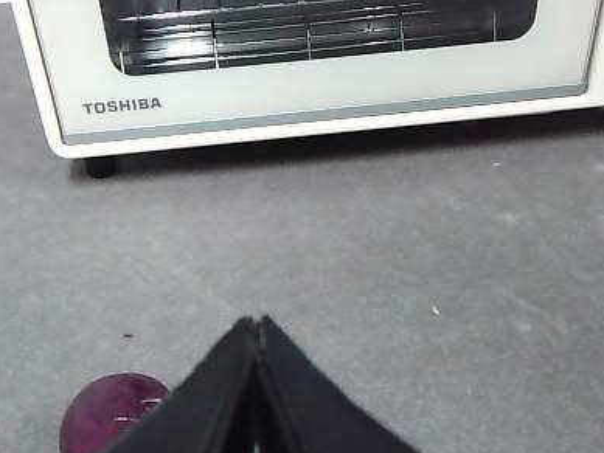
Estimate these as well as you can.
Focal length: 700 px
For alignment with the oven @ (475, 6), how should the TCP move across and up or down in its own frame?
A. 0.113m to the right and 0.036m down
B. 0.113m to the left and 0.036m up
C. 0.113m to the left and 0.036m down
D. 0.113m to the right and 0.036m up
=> D.
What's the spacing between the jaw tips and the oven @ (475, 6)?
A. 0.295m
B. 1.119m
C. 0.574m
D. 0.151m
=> A.
